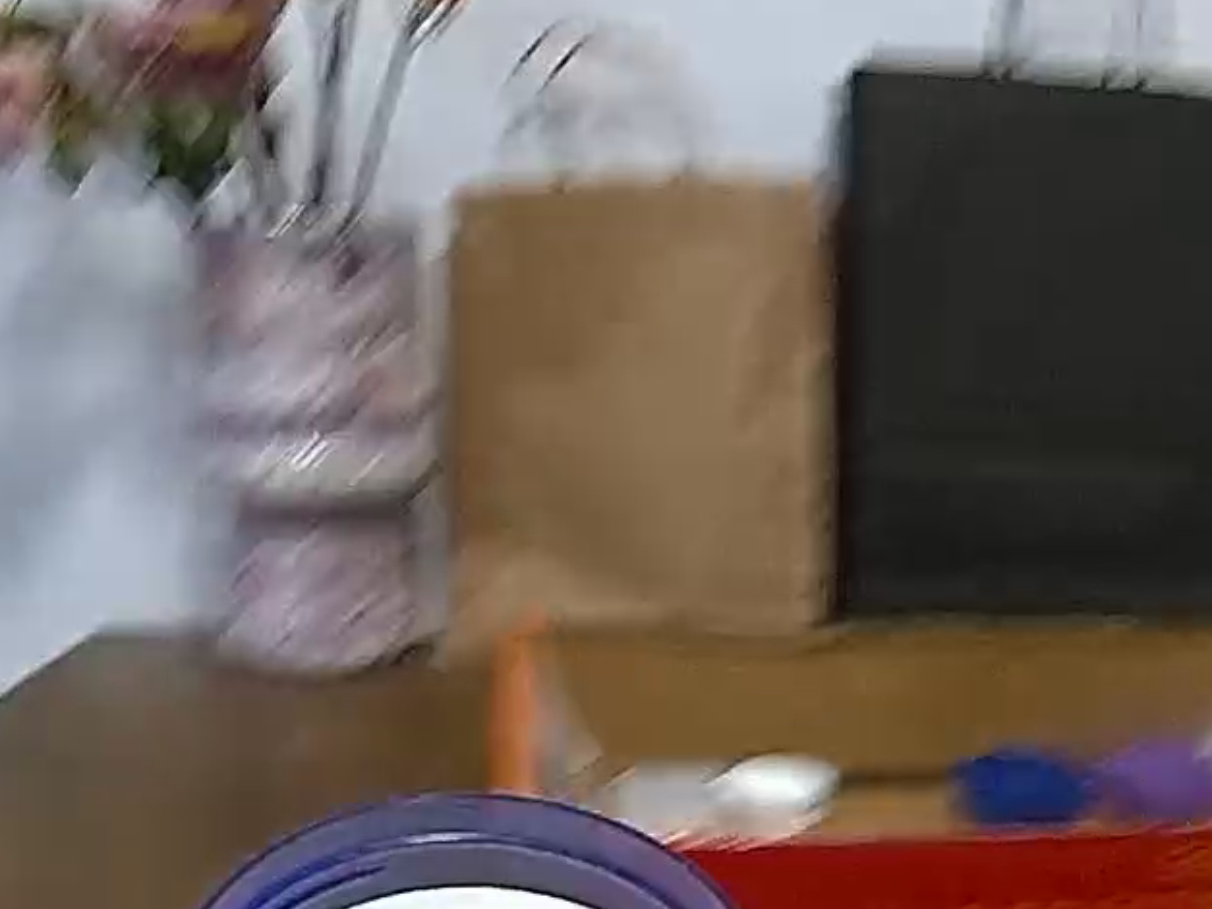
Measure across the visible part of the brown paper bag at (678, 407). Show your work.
Physical size: about 20.7 cm
Endpoints: (448, 411), (831, 406)
Size in pixels = sqrt((831 - 448)^2 + (411 - 406)^2) = 383 px
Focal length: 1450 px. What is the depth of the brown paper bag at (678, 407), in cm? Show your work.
Distance = focal length * physical size / size in pixels = 1450 * 20.7 / 383 = 78.4 cm
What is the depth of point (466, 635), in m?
0.784
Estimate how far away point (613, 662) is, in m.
0.586
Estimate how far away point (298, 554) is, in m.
0.750
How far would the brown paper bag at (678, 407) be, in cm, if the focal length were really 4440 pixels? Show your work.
Distance = focal length * physical size / size in pixels = 4440 * 20.7 / 383 = 240.0 cm
